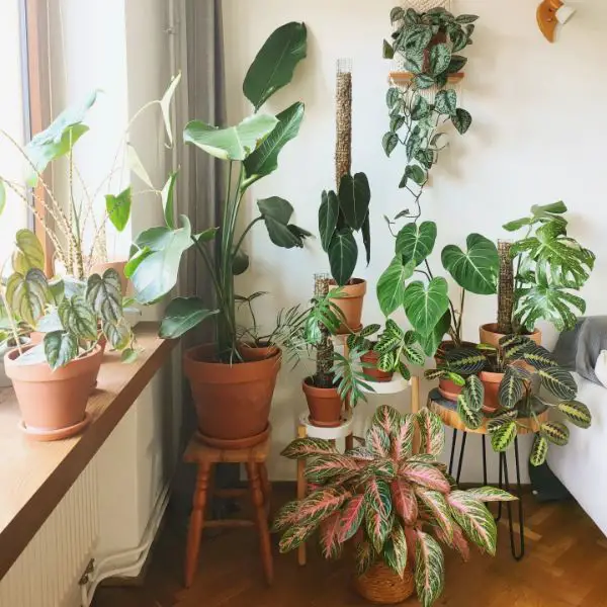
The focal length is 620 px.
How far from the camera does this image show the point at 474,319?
2.49 meters

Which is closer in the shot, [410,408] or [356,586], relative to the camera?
[356,586]

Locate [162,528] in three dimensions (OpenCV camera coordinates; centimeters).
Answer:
(-51, 81, 222)

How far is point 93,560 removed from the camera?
1800 mm

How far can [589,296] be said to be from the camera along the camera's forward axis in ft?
8.07

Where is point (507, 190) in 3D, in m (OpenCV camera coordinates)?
(0.79, -0.44, 2.41)

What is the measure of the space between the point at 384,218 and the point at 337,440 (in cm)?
93

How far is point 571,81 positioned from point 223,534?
213 centimetres

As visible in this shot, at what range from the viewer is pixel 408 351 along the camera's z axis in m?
1.94

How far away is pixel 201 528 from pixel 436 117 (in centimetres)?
168

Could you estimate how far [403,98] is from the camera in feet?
7.50

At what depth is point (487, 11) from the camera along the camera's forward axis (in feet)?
7.56

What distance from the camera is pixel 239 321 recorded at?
2.48m

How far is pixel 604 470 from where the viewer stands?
1.99m

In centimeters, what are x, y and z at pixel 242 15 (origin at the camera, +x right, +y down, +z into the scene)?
(-23, -107, 231)

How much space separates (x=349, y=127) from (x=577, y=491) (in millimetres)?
1481

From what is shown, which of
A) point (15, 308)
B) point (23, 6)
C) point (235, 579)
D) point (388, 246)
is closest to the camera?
point (15, 308)

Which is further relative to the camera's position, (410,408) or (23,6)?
(410,408)

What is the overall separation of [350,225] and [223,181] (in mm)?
567

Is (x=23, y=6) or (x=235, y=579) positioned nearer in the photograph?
(x=23, y=6)

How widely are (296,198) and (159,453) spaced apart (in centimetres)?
107

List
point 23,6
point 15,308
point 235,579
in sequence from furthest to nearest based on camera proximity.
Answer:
point 235,579
point 23,6
point 15,308

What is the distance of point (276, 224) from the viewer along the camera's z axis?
2.01 m
